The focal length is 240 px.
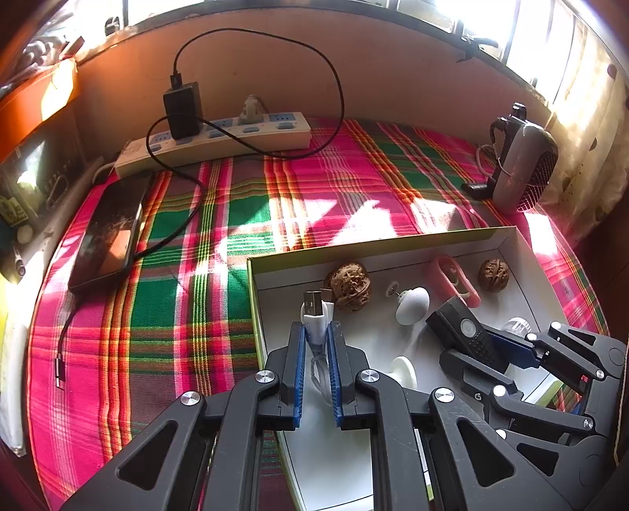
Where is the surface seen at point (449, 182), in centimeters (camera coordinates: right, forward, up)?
(17.9, 27.1, 11.2)

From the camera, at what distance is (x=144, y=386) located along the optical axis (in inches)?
4.32

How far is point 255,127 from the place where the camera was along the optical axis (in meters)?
0.250

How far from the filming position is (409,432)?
0.051 metres

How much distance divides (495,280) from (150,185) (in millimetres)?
346

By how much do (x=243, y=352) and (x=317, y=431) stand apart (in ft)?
0.205

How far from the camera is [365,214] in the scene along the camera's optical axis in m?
0.209

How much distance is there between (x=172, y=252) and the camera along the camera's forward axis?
0.552ft

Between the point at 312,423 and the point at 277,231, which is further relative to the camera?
the point at 277,231

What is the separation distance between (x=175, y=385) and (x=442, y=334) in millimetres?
169

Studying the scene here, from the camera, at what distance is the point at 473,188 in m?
0.257

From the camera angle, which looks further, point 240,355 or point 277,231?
point 277,231

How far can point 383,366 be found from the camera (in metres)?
0.133

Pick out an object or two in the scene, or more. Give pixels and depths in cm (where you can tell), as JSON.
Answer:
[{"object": "white USB cable", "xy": [314, 313]}, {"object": "small fan", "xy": [522, 166]}, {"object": "phone", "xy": [107, 232], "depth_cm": 16.0}, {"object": "power strip", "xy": [211, 139], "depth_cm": 23.3}]

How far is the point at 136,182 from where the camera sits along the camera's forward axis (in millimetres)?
206

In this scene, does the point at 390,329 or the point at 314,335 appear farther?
the point at 390,329

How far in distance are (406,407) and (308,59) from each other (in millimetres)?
412

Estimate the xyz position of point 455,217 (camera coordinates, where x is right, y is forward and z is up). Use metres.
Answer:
(0.148, 0.221, 0.052)
